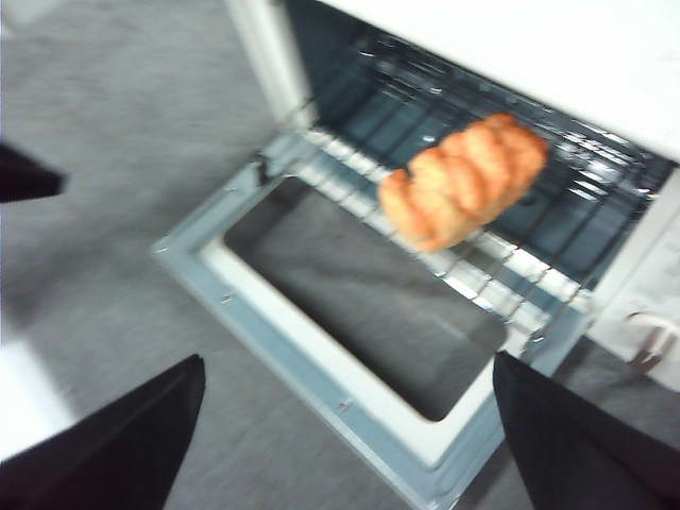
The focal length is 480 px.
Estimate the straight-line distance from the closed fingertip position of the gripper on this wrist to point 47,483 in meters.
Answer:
0.070

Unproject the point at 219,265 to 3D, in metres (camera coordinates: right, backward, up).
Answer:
(-0.104, -0.387, -0.009)

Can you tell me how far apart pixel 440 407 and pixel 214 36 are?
49.3 centimetres

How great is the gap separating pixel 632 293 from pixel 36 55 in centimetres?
70.5

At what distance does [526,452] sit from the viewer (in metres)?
0.103

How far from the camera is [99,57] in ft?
1.928

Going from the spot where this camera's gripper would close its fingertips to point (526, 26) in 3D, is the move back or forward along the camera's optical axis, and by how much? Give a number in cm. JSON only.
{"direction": "forward", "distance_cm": 8.0}

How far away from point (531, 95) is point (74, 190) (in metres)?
0.454

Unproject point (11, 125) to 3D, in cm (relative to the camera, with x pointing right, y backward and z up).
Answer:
(-38.7, -55.1, 14.7)

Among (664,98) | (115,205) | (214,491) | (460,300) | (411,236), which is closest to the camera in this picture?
(664,98)

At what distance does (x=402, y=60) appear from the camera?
43.8 cm

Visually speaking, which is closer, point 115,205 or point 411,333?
point 411,333

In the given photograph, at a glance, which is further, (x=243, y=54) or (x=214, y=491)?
(x=243, y=54)

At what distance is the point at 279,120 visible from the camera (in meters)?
0.432

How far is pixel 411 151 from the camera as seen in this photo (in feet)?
1.410

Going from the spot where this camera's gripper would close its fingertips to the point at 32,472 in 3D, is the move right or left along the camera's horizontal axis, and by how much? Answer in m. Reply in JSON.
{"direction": "left", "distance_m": 0.049}

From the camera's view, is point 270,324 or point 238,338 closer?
point 270,324

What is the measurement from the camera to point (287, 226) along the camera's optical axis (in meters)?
0.434

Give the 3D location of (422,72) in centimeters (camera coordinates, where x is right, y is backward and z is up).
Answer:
(6.7, -43.4, 16.4)

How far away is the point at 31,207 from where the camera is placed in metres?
0.484

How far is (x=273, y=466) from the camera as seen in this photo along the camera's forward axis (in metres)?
0.337

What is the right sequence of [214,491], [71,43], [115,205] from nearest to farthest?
[214,491] < [115,205] < [71,43]

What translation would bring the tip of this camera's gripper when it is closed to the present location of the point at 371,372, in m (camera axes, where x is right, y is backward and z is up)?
(0.016, -0.237, -0.060)

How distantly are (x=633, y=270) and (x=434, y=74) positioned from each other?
0.850 ft

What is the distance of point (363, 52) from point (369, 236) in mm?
163

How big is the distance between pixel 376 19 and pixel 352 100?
210 mm

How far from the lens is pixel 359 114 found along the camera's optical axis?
1.486ft
